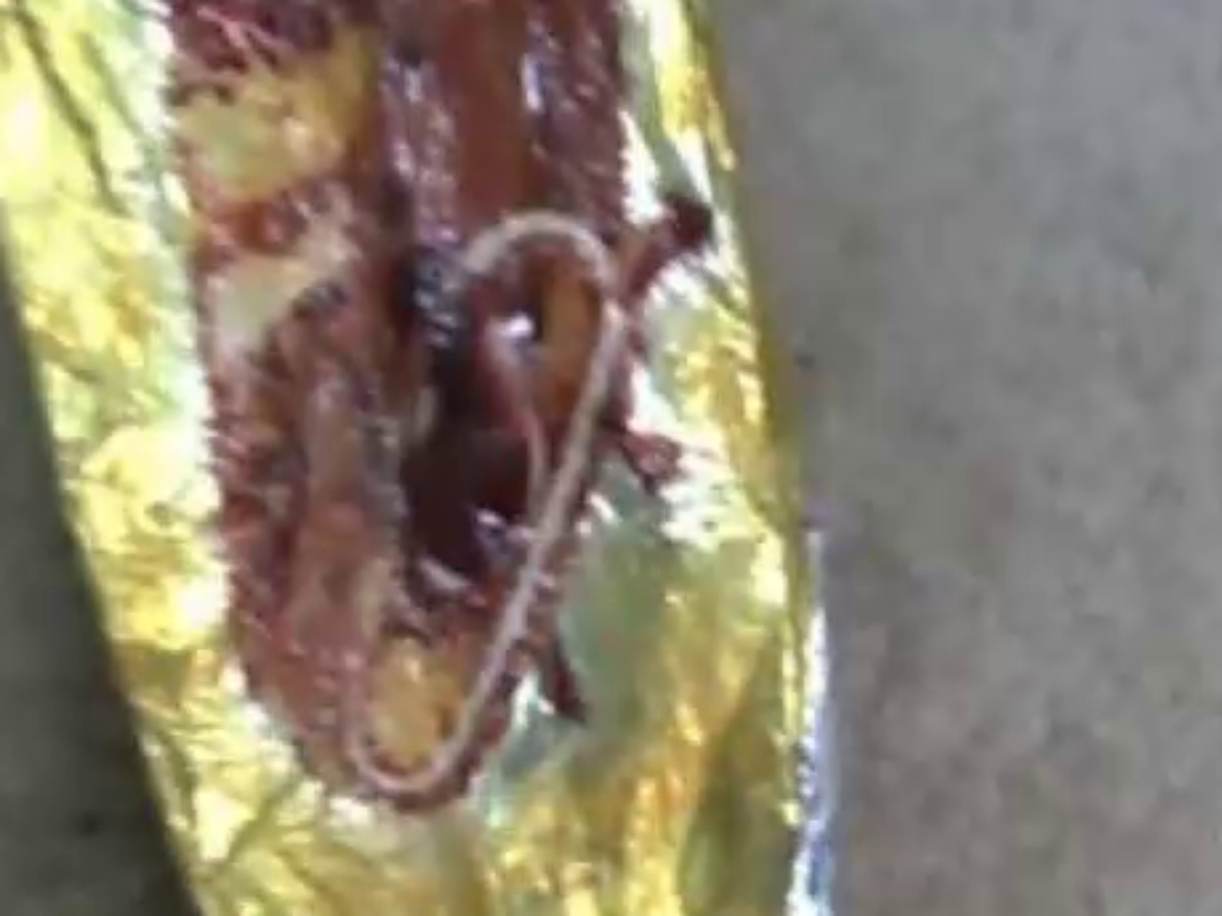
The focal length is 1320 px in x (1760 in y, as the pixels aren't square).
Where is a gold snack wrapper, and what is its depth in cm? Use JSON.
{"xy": [312, 1], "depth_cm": 11.4}
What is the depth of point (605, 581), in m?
0.123
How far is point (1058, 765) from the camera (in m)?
0.164
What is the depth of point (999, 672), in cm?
16.0
